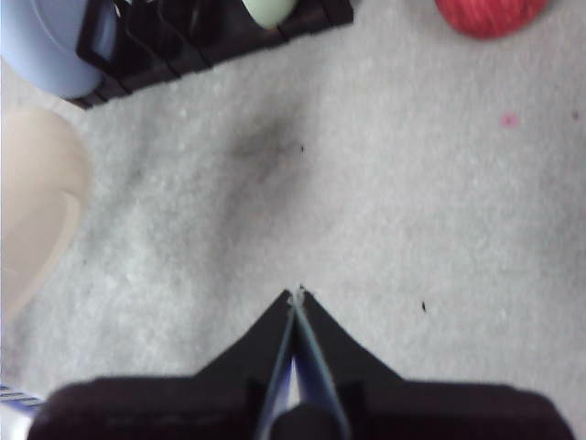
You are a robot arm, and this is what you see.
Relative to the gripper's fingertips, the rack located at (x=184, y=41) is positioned 119 mm left, 87 mm up and 360 mm forward.
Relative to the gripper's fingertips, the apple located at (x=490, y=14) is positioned 117 mm right, 97 mm up and 181 mm forward.
